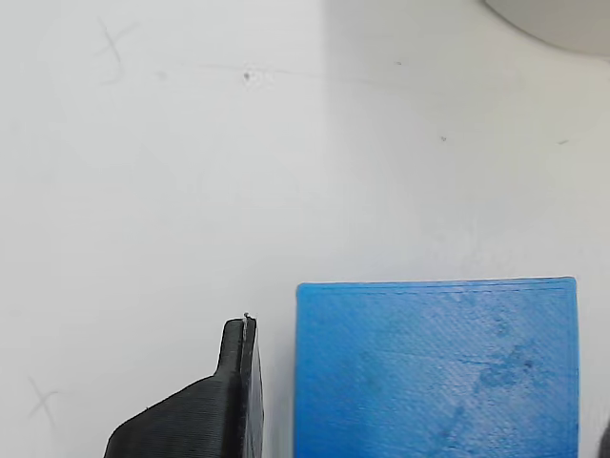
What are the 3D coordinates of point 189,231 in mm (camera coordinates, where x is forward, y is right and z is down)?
(150, -31, 0)

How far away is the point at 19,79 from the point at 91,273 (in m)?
0.06

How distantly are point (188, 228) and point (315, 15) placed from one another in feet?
0.21

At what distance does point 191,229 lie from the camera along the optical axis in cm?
15.0

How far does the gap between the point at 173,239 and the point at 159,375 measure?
32 mm

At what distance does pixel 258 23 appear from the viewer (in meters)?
0.17

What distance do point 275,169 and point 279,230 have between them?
1.5cm

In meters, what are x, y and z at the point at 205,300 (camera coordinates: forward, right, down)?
(0.145, -0.026, 0.015)

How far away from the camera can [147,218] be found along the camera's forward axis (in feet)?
0.50

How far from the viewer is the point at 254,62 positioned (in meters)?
0.16

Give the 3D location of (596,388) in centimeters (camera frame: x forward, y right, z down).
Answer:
(13.7, 6.4, 3.7)

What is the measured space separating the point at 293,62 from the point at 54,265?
0.08 metres

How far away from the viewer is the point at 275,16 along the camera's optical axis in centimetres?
16.6

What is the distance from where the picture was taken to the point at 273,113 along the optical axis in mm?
158

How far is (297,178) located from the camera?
15.3cm

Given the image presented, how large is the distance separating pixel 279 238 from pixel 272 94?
3.7 cm

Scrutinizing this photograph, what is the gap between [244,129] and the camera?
0.515 ft

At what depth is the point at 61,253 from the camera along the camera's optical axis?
0.490 feet
